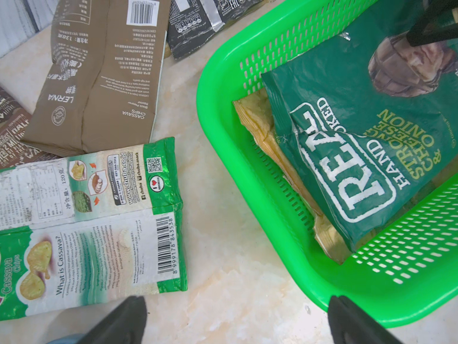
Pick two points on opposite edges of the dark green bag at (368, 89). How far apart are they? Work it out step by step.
Actual span ≈ 17.3 cm
Edges: (332, 38), (431, 178)
Apparent span = √((431 − 332)² + (178 − 38)²) = 171 px
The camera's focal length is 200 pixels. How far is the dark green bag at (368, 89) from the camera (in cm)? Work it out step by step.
Depth = focal length × actual span / apparent span = 200 × 17.3 / 171 = 20.2 cm
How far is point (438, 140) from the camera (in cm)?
19.1
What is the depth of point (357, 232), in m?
0.19
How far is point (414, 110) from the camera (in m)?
0.20
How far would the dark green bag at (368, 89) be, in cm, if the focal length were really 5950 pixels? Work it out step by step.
Depth = focal length × actual span / apparent span = 5950 × 17.3 / 171 = 602.0 cm
